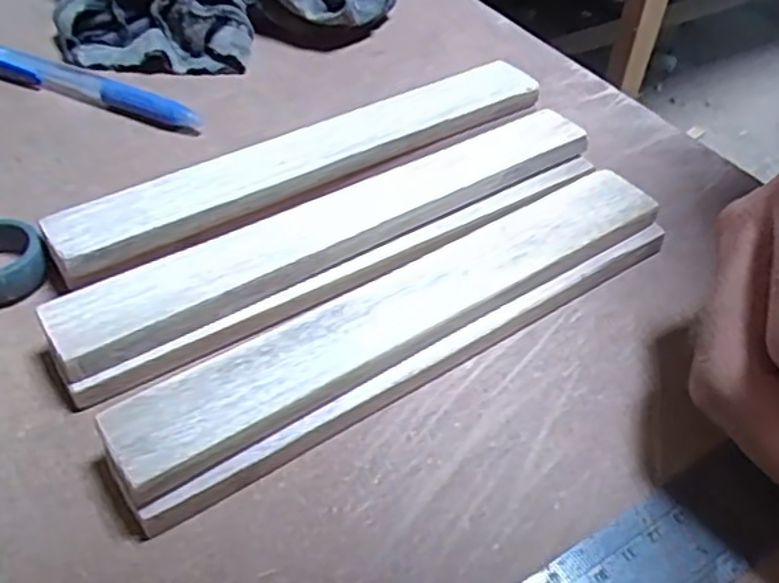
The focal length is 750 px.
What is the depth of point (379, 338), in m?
0.225
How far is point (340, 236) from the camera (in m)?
0.254
